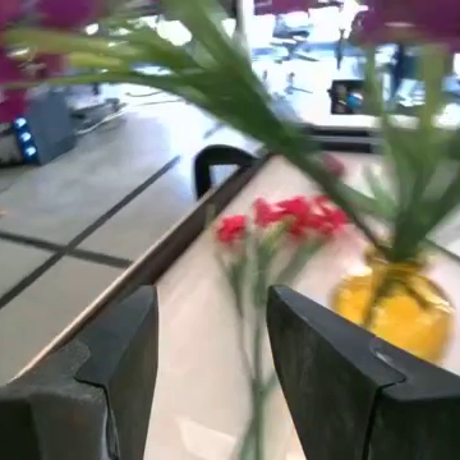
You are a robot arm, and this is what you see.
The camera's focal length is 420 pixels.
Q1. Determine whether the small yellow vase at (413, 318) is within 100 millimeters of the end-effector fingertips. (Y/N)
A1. N

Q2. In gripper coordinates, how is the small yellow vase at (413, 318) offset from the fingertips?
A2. right 120 millimeters, down 64 millimeters and forward 98 millimeters

